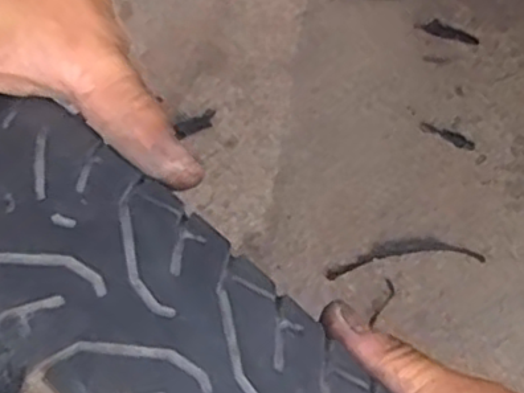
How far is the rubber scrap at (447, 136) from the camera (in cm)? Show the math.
Edges: (421, 122), (474, 148)
Physical size ≈ 4.5 cm
Size in the image = √((474 − 421)² + (148 − 122)²) = 59 px
Focal length ≈ 820 px
Distance = focal length × physical size / size in the image = 820 × 4.5 / 59 = 62.5 cm
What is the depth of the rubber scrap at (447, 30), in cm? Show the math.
Edges: (423, 23), (477, 44)
Physical size ≈ 4.5 cm
Size in the image = √((477 − 423)² + (44 − 23)²) = 58 px
Distance = focal length × physical size / size in the image = 820 × 4.5 / 58 = 63.6 cm
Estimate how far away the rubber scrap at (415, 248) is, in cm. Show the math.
Edges: (325, 273), (483, 255)
Physical size ≈ 11.5 cm
Size in the image = √((483 − 325)² + (273 − 255)²) = 159 px
Distance = focal length × physical size / size in the image = 820 × 11.5 / 159 = 59.3 cm
